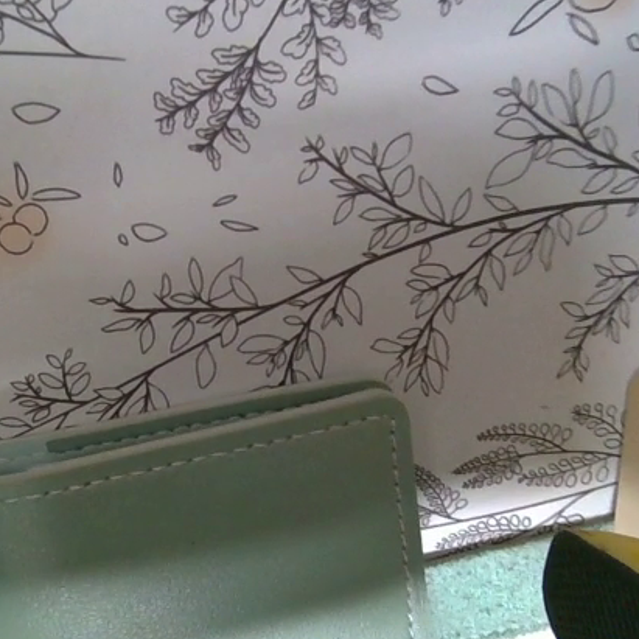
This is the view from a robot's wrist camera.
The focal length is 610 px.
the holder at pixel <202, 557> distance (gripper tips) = 8 mm
